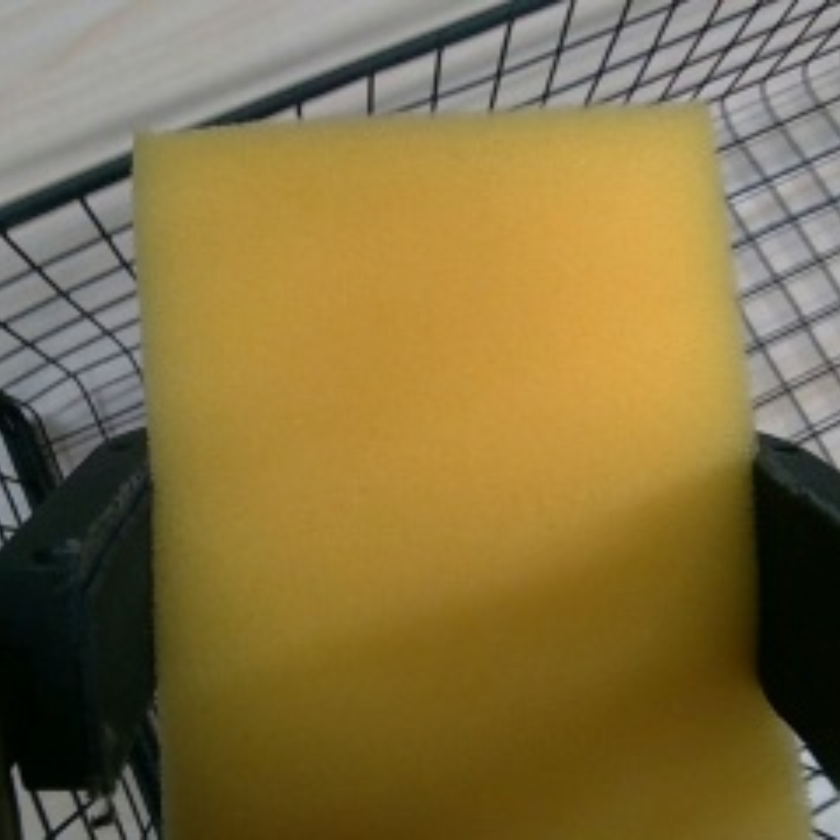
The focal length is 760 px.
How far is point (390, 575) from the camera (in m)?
0.080
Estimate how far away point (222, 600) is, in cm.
7.9
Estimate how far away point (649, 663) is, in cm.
8.1
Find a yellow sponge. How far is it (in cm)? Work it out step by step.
Pixel: (439, 474)
Endpoints: (156, 499), (747, 470)
Span in the image = sqrt((747 - 156)^2 + (499 - 470)^2) = 592 px
Real span ≈ 6.4 cm
Distance = focal length * real span / span in the image = 760 * 6.4 / 592 = 8.2 cm
